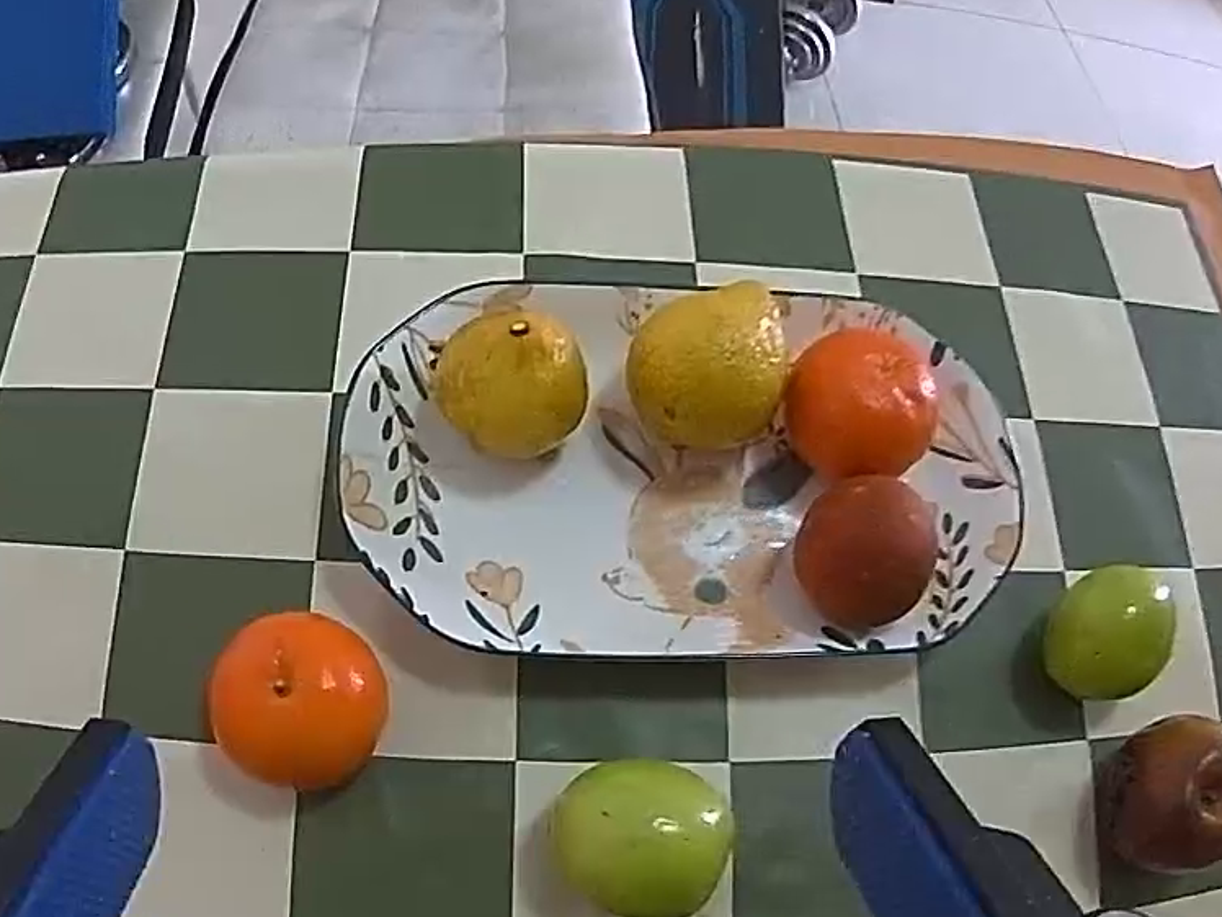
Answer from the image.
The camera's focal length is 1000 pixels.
1. If the brighter orange fruit at (296, 684) tows the green apple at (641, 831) behind it, which way is the pair heading in the image, right or left? Return JSON.
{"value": "left"}
2. In a horizontally flipped copy of this image, which side of the brighter orange fruit at (296, 684) would the green apple be on, right or left? Return JSON.
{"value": "left"}
3. If a scanner read this picture from top to bottom, which of the brighter orange fruit at (296, 684) or the green apple would get scanned last? Return JSON.
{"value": "the green apple"}
4. If the photo were rotated 90 degrees clockwise, which would be further left: the brighter orange fruit at (296, 684) or the green apple? Return JSON.
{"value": "the green apple"}
